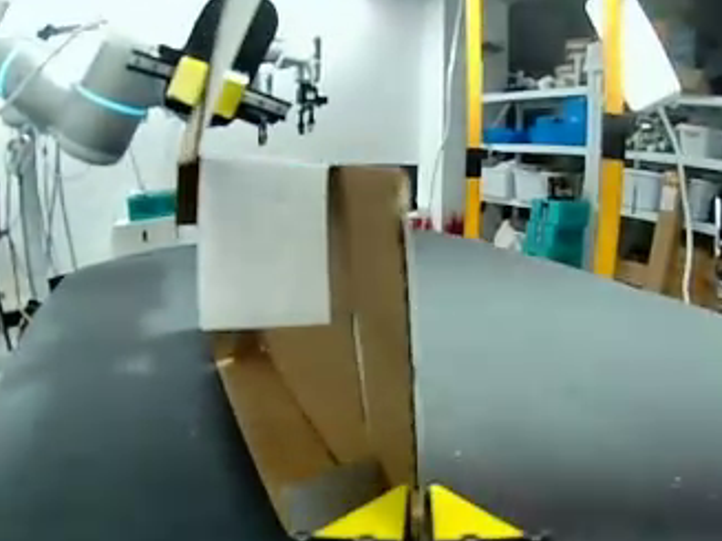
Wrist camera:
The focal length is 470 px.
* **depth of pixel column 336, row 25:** 3.248m.
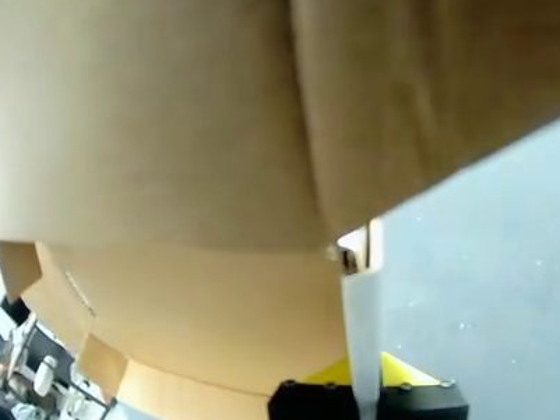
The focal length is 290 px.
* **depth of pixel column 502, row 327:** 0.144m.
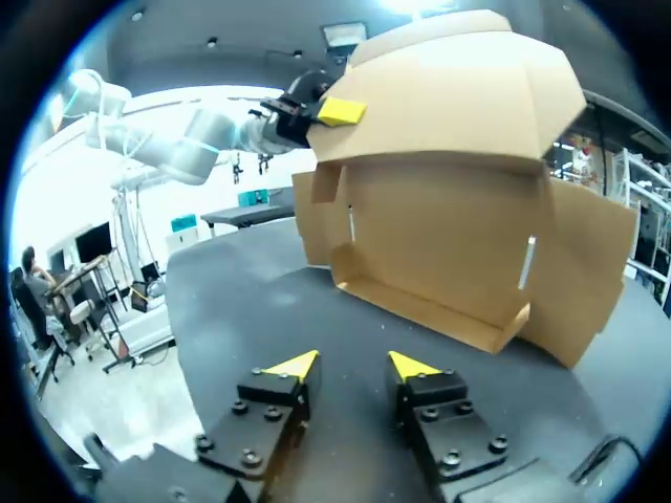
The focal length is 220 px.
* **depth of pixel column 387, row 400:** 0.117m.
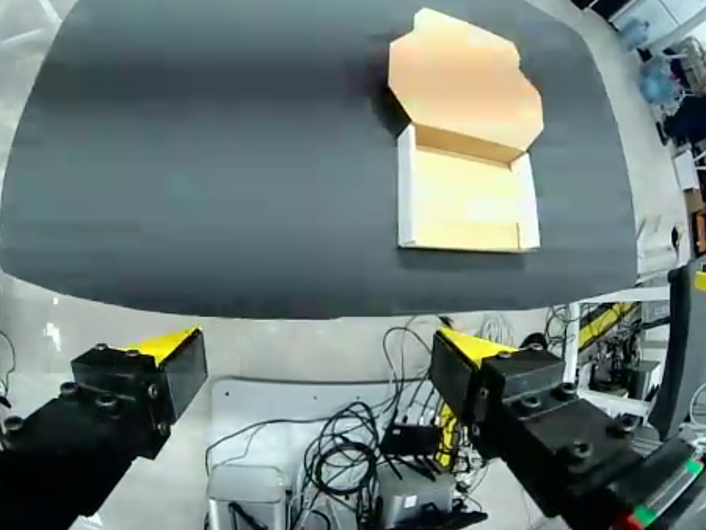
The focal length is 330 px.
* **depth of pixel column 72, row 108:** 0.282m.
